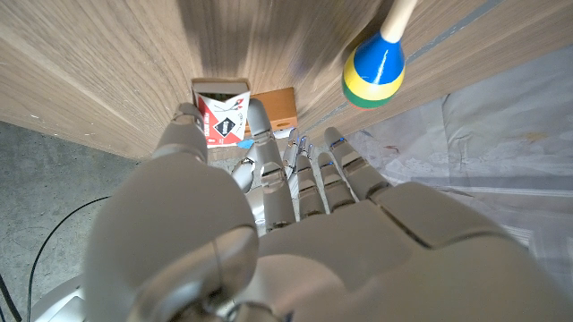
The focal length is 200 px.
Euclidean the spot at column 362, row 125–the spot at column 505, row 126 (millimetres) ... 326
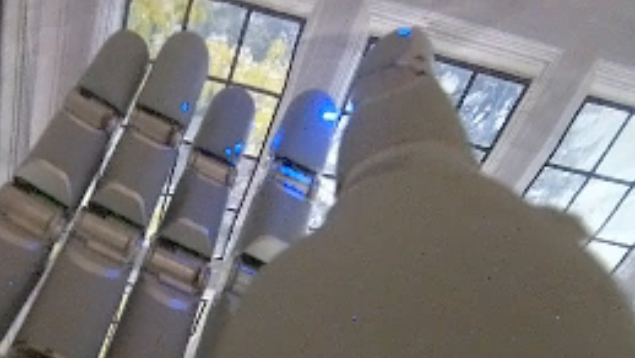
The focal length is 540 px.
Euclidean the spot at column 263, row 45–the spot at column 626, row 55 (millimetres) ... 344
